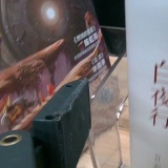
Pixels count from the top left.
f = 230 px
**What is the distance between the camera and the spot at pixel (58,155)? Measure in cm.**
7.4cm

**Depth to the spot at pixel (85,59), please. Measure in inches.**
10.3in

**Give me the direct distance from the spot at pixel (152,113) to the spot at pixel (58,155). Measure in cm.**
5.1cm

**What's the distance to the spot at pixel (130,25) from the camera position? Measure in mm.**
91mm

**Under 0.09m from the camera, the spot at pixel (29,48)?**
No

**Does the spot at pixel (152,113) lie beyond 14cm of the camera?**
No

